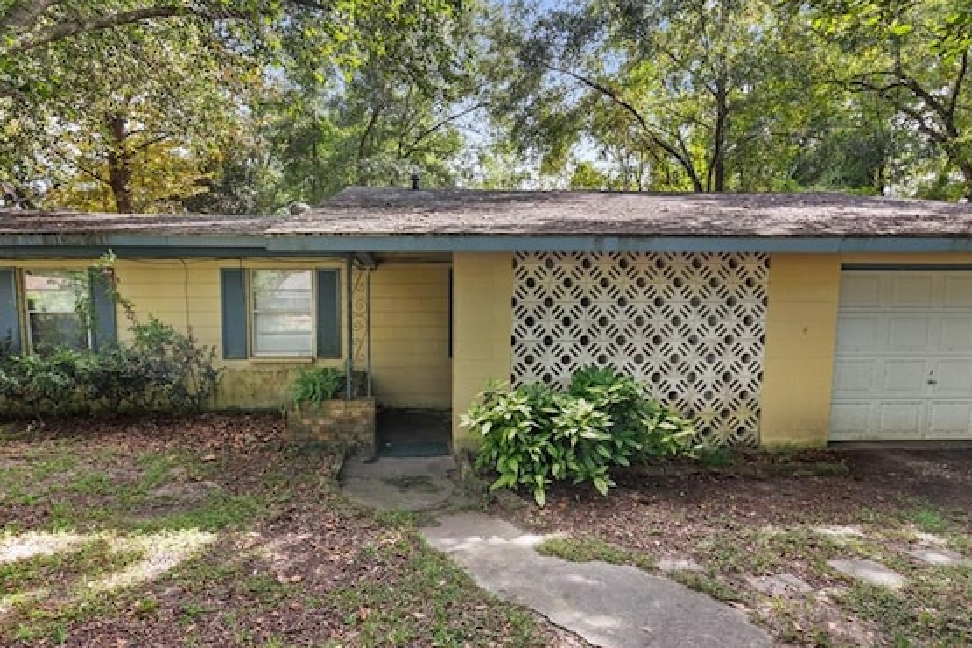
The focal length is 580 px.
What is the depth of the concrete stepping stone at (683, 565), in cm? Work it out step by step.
Endpoints: (656, 565), (702, 566)
True size ≈ 32.7 cm
Size in pixels = √((702 - 656)² + (566 - 565)²) = 46 px
Depth = focal length × true size / size in pixels = 580 × 32.7 / 46 = 412.3 cm
